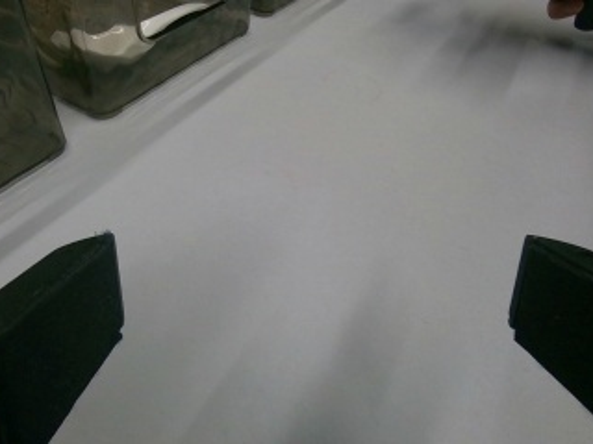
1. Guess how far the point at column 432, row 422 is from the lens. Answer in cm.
13.8
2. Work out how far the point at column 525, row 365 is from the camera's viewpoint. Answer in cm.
15.8
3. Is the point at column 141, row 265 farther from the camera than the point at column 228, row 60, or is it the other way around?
point at column 228, row 60
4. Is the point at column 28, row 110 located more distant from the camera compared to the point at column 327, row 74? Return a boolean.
False
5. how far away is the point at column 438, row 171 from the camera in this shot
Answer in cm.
22.7
